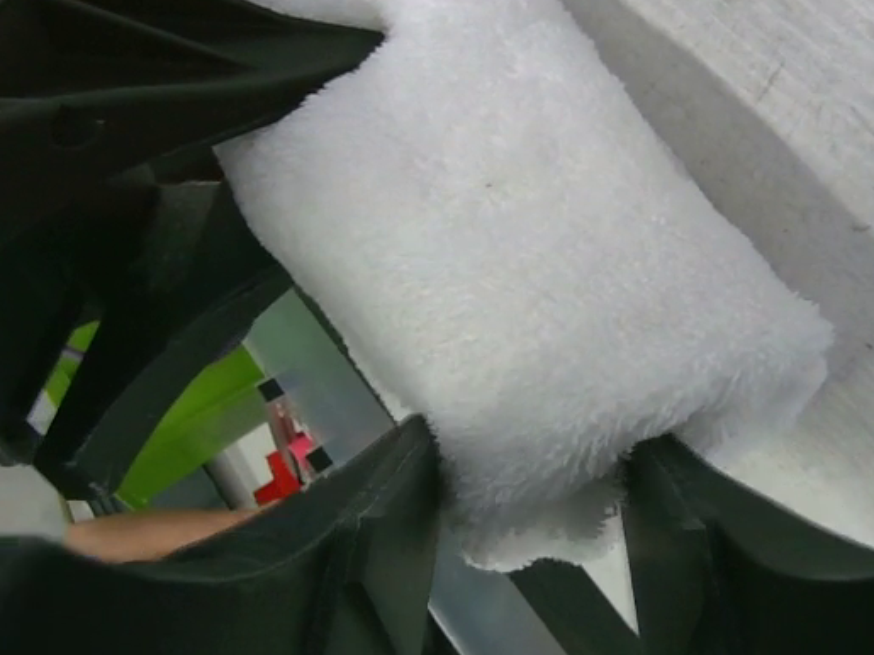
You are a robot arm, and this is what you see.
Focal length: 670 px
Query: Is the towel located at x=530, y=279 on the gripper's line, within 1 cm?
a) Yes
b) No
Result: b
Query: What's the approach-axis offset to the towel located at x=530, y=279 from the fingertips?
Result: 0.015 m
